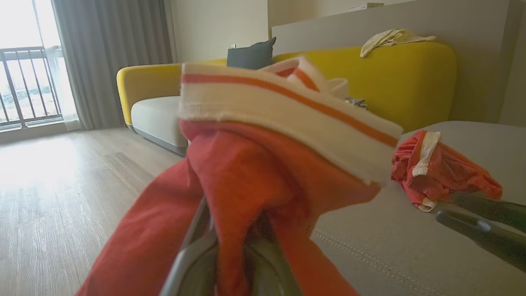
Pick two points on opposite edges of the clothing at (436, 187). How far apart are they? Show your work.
True size ≈ 12.1 cm
Edges: (419, 208), (462, 156)
Apparent size = √((462 − 419)² + (208 − 156)²) = 67 px
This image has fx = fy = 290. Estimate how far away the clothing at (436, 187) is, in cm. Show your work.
Depth = focal length × true size / apparent size = 290 × 12.1 / 67 = 52.4 cm
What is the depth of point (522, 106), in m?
1.194
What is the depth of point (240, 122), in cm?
9.2
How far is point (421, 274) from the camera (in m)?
0.389
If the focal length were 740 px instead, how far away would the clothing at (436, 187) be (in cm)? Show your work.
Depth = focal length × true size / apparent size = 740 × 12.1 / 67 = 133.6 cm
